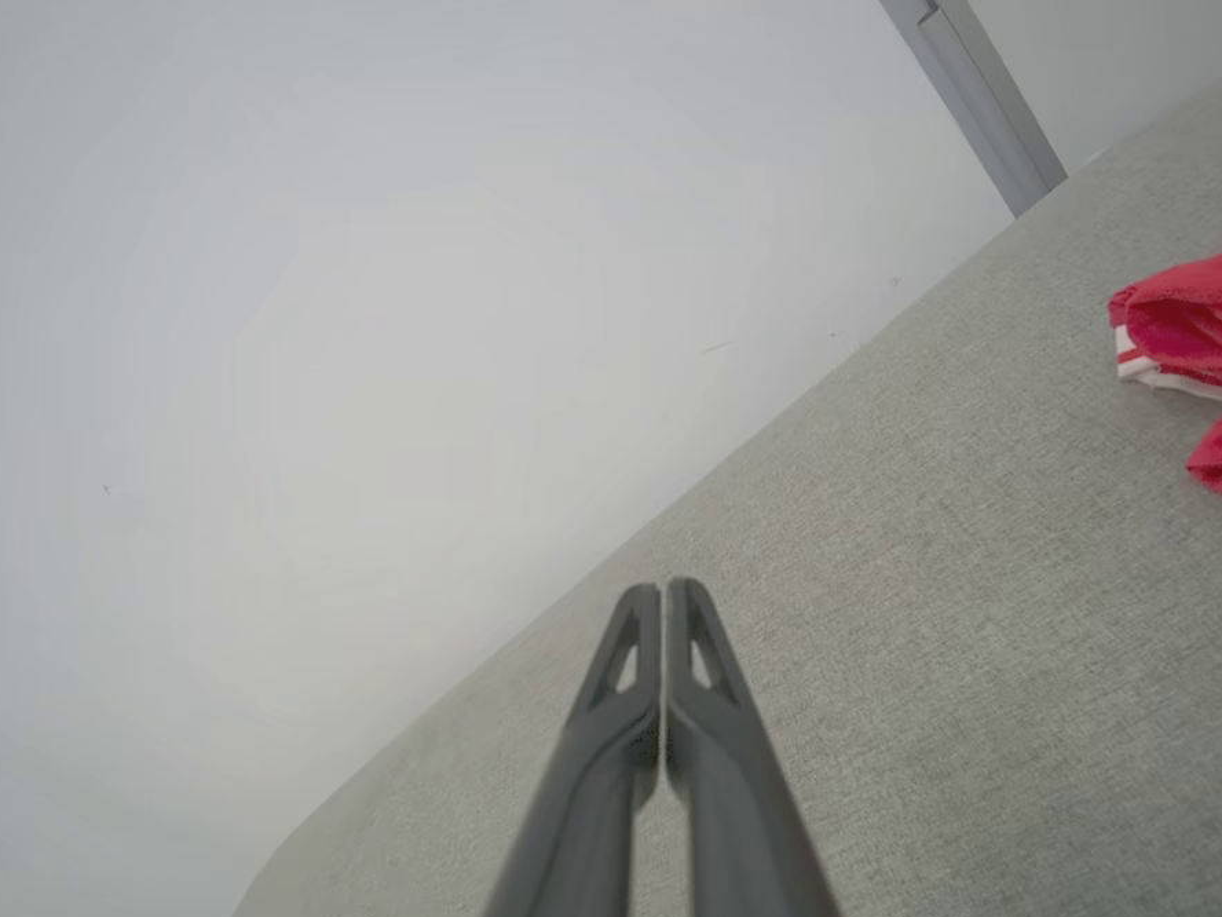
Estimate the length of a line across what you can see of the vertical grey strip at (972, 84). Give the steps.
Physical span: about 5.2 cm
Edges: (945, 102), (1004, 66)
Span in the image = sqrt((1004 - 945)^2 + (102 - 66)^2) = 69 px
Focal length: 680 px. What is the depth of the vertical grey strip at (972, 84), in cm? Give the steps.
Distance from the camera = focal length * physical span / span in the image = 680 * 5.2 / 69 = 51.2 cm
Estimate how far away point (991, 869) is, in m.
0.177
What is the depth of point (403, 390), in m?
0.515
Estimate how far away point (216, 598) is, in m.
0.563
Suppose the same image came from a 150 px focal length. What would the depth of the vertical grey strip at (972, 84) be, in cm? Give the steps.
Distance from the camera = focal length * physical span / span in the image = 150 * 5.2 / 69 = 11.3 cm
